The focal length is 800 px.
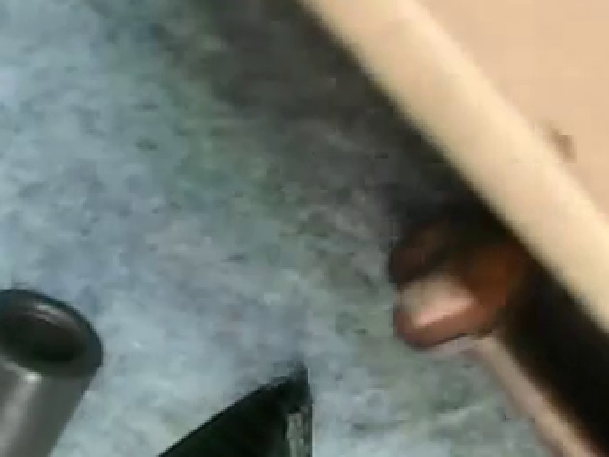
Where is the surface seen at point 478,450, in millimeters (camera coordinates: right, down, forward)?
(27, 35, 123)

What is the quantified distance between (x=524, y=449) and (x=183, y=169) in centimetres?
6.8

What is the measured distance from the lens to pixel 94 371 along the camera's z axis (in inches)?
4.56

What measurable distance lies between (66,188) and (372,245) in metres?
0.042

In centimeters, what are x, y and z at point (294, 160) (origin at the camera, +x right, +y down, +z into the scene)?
(-0.1, -0.9, 10.7)

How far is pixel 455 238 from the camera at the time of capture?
106 millimetres

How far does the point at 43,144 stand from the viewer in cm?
10.5

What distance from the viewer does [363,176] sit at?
0.106m

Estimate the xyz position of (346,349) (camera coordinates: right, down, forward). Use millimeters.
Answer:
(6, 18, 117)

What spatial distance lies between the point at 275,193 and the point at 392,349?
29 millimetres

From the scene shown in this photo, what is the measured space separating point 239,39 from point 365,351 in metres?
0.048

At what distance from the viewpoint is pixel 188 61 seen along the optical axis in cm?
10.1

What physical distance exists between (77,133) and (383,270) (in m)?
0.045

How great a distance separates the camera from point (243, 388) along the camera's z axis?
0.392 feet

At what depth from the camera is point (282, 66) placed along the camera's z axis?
102 mm

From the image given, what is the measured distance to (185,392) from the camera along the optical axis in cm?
11.9

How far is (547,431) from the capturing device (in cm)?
11.4
